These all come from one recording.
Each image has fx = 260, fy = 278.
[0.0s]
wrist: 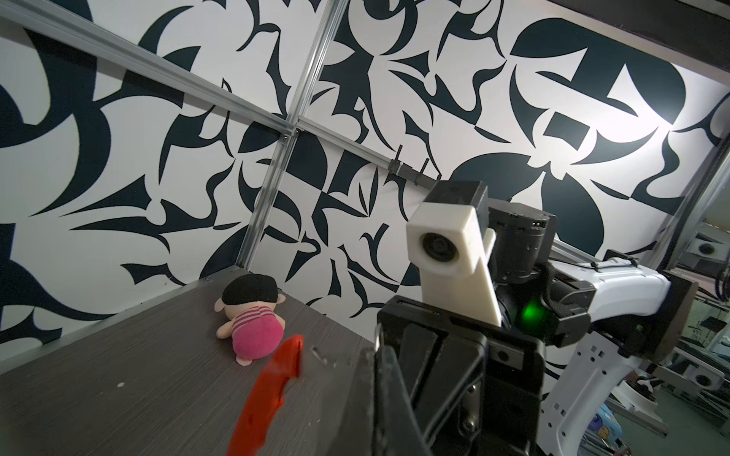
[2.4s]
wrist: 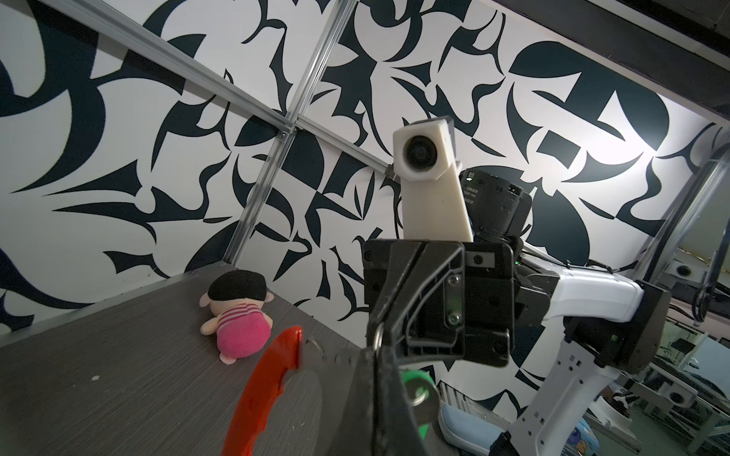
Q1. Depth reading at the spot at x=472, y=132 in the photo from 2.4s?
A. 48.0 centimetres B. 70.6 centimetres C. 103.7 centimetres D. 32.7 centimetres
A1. B. 70.6 centimetres

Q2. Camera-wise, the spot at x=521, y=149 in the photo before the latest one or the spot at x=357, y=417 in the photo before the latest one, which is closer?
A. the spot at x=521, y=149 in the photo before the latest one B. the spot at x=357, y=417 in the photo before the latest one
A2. B. the spot at x=357, y=417 in the photo before the latest one

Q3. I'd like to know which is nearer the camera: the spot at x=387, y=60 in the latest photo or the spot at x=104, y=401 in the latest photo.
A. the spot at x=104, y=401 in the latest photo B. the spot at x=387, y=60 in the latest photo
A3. A. the spot at x=104, y=401 in the latest photo

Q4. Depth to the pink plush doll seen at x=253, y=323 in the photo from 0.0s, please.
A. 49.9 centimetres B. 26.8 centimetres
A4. A. 49.9 centimetres

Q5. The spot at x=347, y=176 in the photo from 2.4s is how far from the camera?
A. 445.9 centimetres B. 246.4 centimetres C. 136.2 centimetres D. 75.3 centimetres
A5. D. 75.3 centimetres

